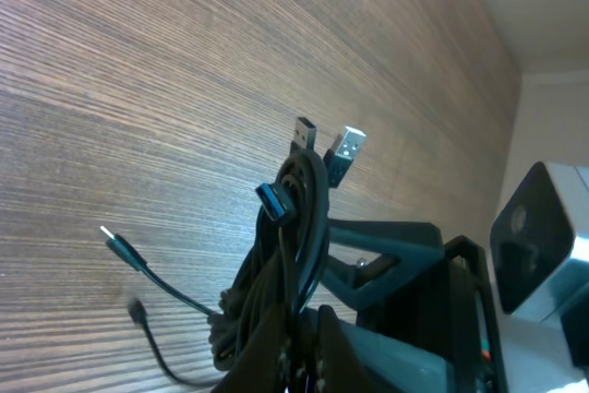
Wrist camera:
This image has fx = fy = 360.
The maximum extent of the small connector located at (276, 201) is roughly 1.5 centimeters.
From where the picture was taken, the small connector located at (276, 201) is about 11.9 centimeters away.
